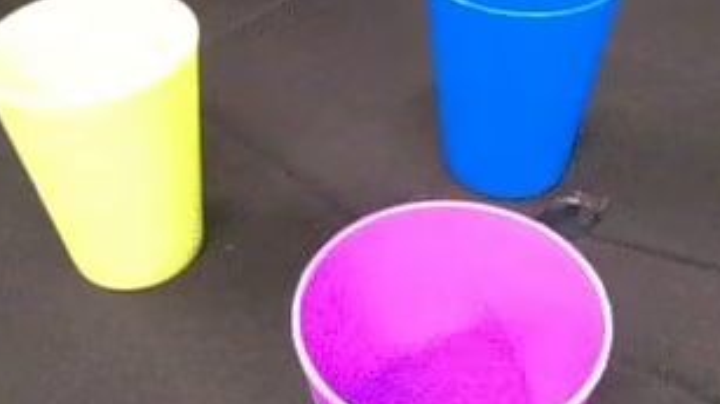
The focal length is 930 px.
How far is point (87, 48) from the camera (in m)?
0.290
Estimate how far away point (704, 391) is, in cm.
26.6
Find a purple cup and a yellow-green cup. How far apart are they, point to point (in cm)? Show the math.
Purple cup: pixel (449, 320), depth ≈ 22.8 cm
Yellow-green cup: pixel (85, 73), depth ≈ 29.3 cm
Offset in the image plane ≈ 12.7 cm
Depth offset = 29.3 − 22.8 = 6.5 cm
Total distance = √(offset in the image plane² + depth offset²) = √(12.7² + 6.5²) = 14.3 cm
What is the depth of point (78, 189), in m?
0.265
